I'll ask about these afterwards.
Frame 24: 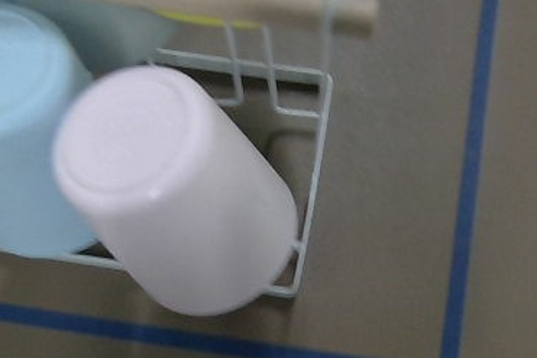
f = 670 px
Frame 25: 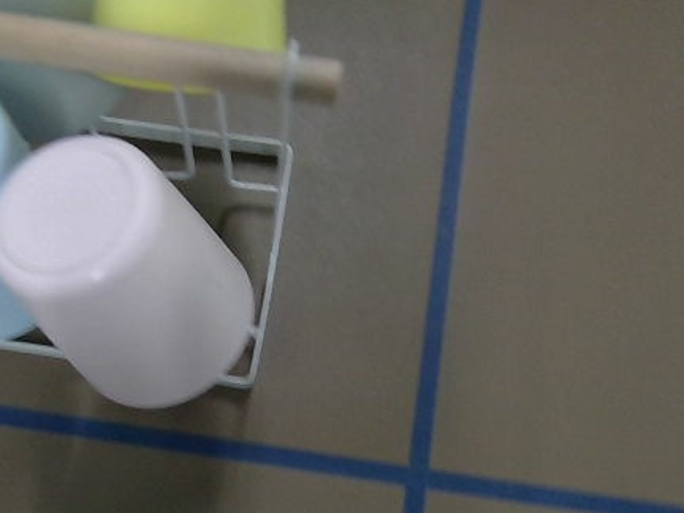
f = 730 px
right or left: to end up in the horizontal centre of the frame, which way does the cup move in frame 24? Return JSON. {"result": "right"}
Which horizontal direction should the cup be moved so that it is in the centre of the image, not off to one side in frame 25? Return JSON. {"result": "right"}
